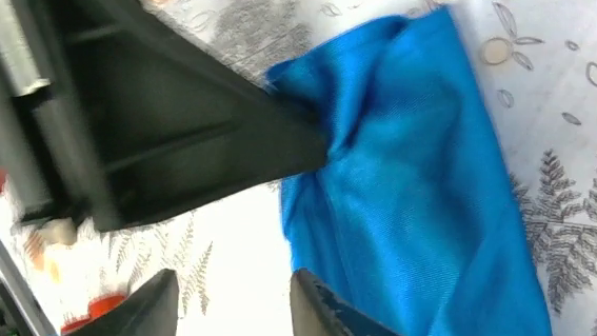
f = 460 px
The lateral move that lines the hand up with the napkin at (416, 206) is 6.0 cm right.
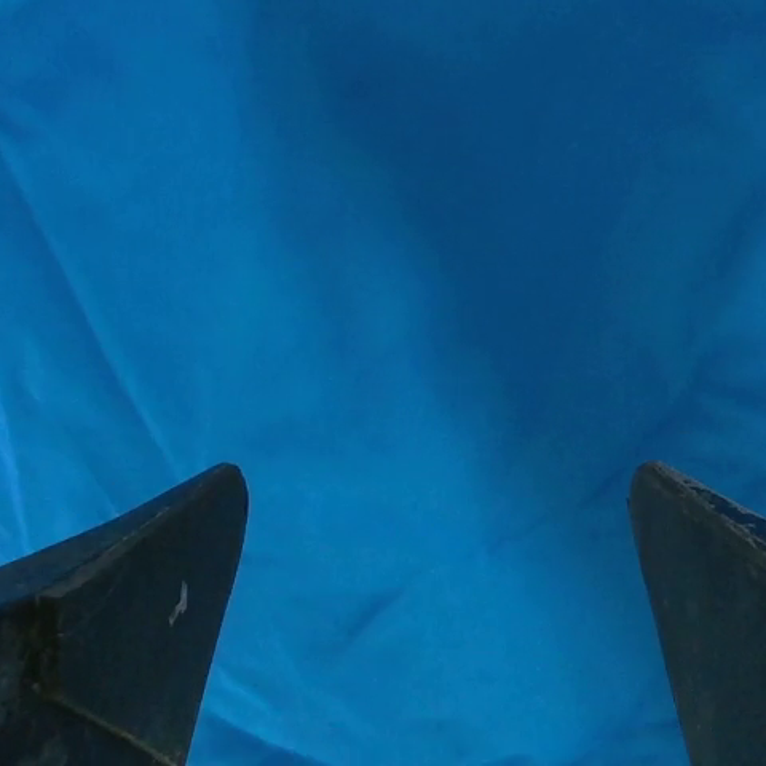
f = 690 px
The lateral move that lines the hand up with the napkin at (396, 288) is 1.3 cm left.
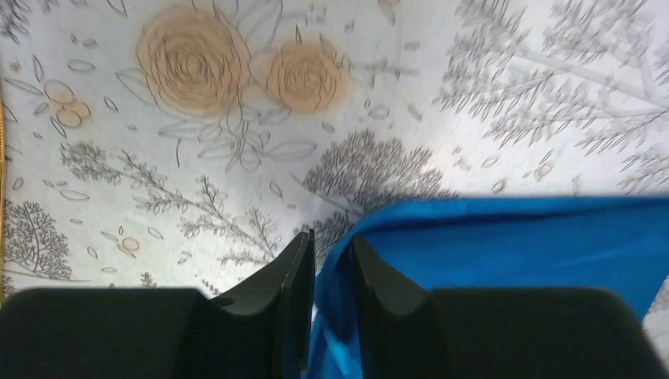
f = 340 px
The lateral move that lines the hand up with the napkin at (513, 237) is 9.2 cm right.
